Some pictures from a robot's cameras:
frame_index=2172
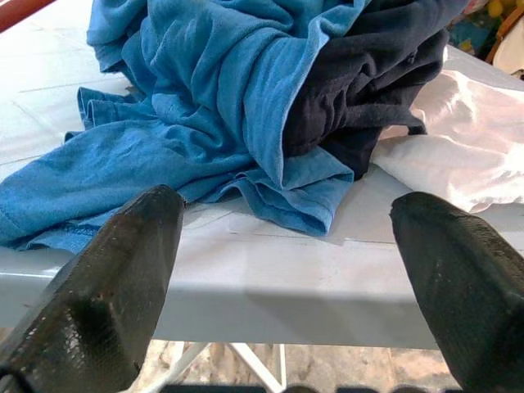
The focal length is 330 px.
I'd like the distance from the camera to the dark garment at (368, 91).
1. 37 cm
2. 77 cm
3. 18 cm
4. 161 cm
3
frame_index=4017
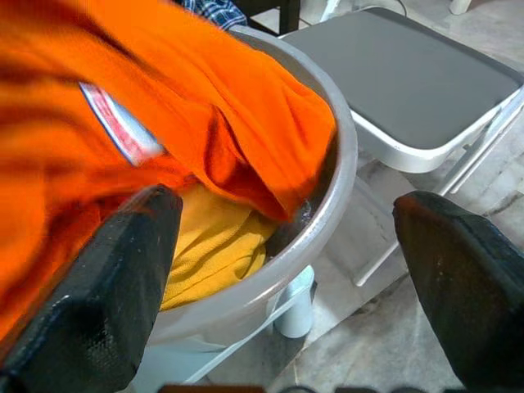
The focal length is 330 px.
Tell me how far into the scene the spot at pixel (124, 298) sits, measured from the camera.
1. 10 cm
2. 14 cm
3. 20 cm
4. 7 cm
4
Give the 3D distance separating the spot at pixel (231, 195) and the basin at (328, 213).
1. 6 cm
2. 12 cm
1
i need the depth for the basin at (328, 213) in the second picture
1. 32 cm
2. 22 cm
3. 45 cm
2
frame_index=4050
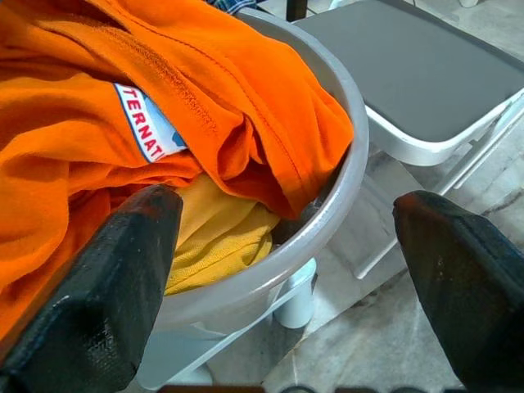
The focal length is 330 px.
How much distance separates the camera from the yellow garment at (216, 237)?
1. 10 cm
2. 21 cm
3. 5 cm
2
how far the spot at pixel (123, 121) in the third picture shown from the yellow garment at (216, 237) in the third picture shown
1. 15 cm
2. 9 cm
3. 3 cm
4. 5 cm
2
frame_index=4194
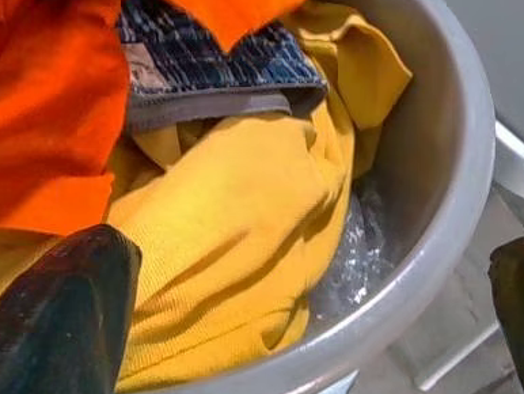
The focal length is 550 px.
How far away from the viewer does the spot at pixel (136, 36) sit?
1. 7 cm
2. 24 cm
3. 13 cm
2
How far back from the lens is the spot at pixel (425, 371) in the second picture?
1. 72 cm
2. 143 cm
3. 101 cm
1
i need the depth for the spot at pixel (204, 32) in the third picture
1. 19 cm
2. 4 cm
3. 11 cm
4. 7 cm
1
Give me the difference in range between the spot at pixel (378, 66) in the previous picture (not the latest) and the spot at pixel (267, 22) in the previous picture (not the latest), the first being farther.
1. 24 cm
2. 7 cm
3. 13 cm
1
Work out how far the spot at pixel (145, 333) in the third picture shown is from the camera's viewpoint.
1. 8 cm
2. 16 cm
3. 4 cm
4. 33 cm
1
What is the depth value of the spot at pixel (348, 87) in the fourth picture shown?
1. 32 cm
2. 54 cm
1
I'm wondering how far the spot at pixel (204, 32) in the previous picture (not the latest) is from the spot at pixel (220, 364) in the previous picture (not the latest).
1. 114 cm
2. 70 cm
2
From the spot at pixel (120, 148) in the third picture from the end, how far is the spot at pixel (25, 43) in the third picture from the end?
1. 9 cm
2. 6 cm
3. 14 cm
2
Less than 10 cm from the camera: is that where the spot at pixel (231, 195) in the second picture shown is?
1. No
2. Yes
1
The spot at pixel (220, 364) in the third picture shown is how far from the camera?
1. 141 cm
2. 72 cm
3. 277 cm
2
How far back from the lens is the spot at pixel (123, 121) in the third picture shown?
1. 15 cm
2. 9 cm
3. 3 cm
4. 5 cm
1
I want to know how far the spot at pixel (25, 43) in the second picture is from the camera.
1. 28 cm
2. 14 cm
2
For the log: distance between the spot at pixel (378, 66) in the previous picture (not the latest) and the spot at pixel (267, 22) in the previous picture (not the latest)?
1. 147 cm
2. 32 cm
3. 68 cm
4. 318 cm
2
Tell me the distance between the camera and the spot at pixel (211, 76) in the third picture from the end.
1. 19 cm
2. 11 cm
1
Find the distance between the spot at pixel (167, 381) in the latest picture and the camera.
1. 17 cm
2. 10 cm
1
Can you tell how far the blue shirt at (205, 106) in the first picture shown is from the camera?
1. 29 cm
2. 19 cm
2
